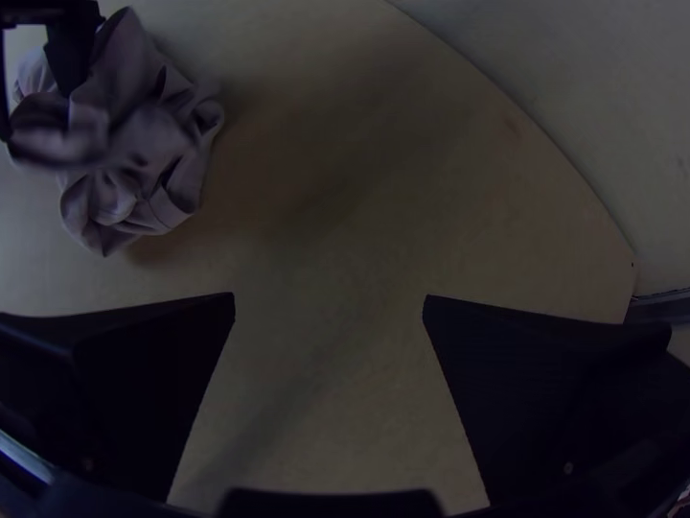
At which pixel can you see the bunched shirt, and how far away, in m?
Answer:
<144, 144>, 0.199 m
